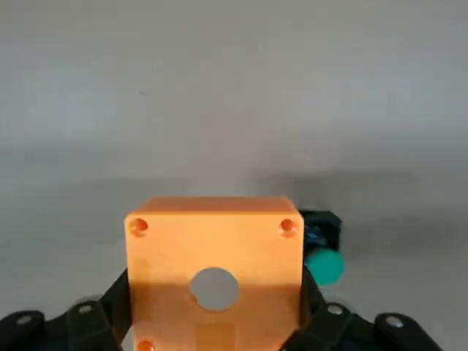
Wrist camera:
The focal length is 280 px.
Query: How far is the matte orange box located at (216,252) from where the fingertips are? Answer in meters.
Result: roughly 0.040 m
